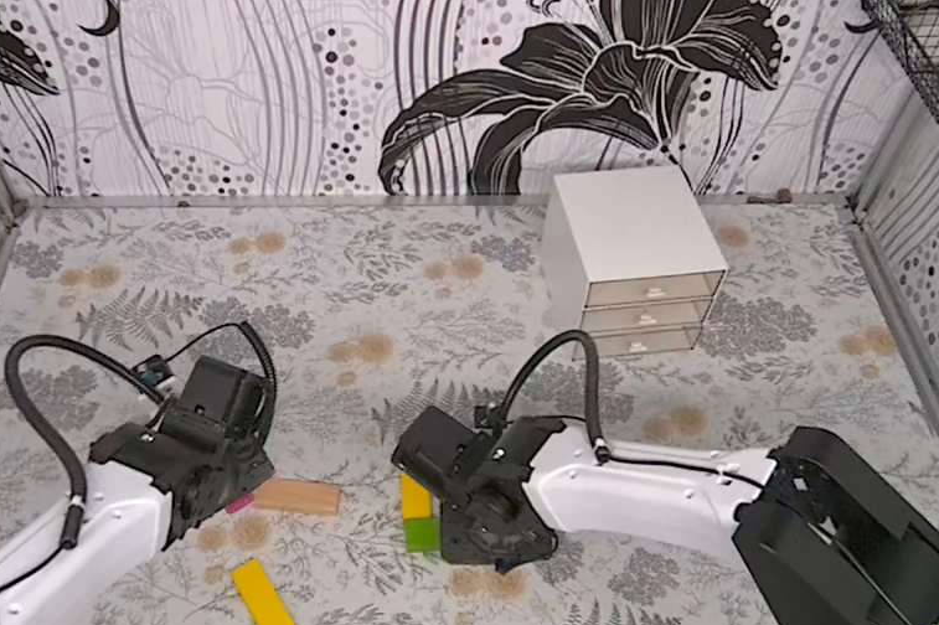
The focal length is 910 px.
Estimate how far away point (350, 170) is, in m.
1.24
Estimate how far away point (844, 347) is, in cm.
108.3
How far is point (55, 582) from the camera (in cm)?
50.4
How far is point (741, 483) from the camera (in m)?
0.53
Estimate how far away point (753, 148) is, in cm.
122.0
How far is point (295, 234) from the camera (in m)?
1.20
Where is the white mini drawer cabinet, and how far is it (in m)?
(635, 268), 0.980 m
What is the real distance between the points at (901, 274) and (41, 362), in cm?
110.5
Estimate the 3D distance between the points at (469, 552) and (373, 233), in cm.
50.2
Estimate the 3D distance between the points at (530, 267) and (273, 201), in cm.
37.5
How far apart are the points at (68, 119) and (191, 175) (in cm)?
17.3
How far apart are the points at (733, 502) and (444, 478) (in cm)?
26.2
